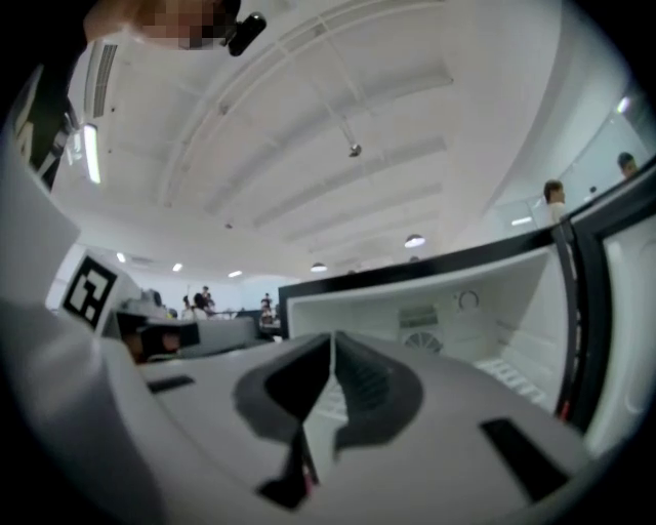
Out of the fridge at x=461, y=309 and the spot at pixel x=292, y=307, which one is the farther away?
The fridge at x=461, y=309
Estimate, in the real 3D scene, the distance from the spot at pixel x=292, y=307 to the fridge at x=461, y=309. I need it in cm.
35 centimeters
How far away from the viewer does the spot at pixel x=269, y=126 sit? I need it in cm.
184 centimeters
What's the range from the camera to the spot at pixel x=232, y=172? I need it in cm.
239 centimeters
